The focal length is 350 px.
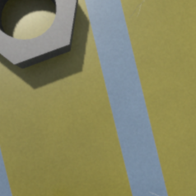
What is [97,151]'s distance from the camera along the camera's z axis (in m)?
0.13

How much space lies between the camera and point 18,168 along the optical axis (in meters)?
0.13

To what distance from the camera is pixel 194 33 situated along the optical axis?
134 mm

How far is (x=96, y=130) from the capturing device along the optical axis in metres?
0.13

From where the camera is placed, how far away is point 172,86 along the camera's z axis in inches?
5.25
